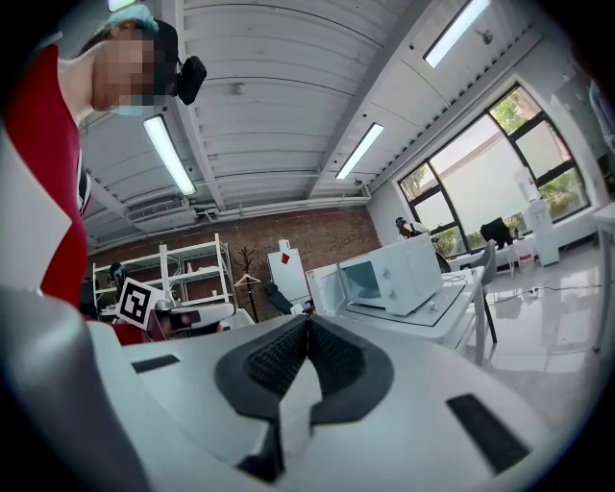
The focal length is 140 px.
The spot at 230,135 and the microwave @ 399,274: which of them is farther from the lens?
The spot at 230,135 is further away.
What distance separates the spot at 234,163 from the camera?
The camera is 1.97 m from the spot at 234,163.
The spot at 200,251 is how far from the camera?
2.26 m.
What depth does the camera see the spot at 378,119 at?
Estimated at 1.72 m.
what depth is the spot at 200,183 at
That's 2.01 m.
